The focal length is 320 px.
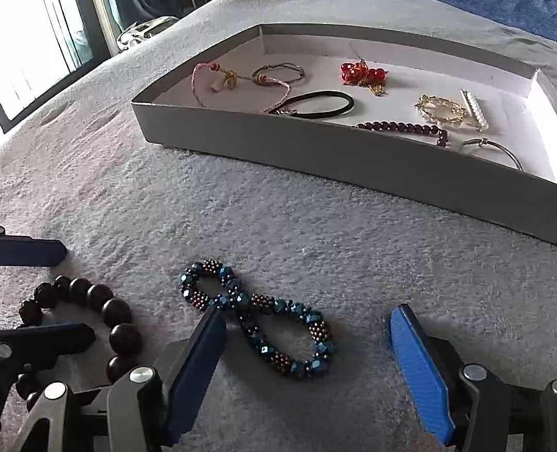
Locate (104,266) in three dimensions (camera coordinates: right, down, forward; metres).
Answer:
(-0.095, 0.021, 0.152)

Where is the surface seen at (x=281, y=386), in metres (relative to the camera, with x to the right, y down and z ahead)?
(0.000, 0.058, 0.104)

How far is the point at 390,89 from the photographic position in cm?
23.2

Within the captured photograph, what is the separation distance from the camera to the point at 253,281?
135mm

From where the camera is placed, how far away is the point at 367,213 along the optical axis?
0.151 meters

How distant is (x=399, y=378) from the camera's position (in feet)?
0.323

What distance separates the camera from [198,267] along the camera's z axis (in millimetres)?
141

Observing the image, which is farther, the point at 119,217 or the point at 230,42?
the point at 230,42

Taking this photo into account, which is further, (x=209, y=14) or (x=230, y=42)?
(x=209, y=14)

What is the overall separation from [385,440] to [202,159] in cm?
18.3

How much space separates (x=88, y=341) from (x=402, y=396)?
0.443 ft

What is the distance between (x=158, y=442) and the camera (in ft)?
0.199

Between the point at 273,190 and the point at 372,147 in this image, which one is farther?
the point at 273,190

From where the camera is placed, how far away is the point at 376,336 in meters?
0.111

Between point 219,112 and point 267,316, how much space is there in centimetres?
10.9

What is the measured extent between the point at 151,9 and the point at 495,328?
2.103 metres

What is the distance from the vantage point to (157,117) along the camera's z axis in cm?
19.0

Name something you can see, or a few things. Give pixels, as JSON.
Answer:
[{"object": "blue beaded bracelet", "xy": [257, 319]}]
